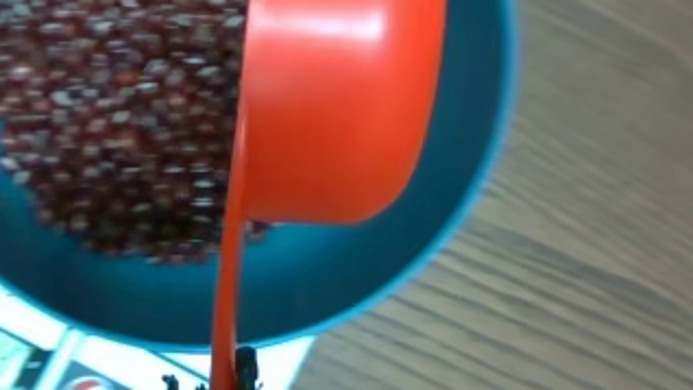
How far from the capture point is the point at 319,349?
0.28 meters

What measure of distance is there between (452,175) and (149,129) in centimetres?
9.2

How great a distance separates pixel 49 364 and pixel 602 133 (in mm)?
247

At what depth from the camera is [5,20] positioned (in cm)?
20.7

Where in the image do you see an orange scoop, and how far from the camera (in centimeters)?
(347, 44), 10.4 centimeters

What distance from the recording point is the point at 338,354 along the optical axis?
284 millimetres

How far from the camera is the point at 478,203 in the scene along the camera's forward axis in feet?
1.00

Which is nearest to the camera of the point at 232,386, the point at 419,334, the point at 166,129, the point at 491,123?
the point at 232,386

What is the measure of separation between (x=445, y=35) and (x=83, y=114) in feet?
0.37

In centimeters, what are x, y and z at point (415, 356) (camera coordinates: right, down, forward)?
(2.6, 6.5, 29.3)

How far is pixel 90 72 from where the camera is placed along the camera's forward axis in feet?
0.69

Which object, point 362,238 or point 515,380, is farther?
point 515,380

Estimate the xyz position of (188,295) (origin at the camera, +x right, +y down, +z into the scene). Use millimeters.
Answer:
(-48, 30, 208)

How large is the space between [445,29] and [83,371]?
166mm

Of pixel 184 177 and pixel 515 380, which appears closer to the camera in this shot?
pixel 184 177

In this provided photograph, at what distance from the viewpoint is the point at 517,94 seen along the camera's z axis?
1.034 ft

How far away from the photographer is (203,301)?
0.681 ft

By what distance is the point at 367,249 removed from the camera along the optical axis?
208 millimetres
